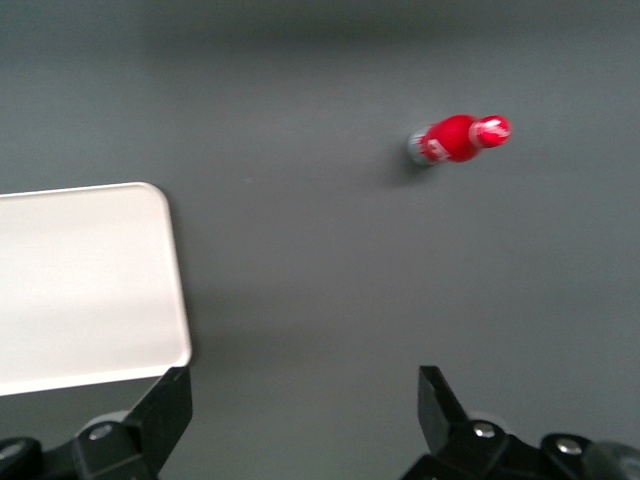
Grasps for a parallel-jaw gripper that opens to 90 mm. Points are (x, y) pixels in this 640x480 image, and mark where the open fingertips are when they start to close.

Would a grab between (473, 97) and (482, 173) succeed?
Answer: Yes

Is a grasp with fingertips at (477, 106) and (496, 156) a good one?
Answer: Yes

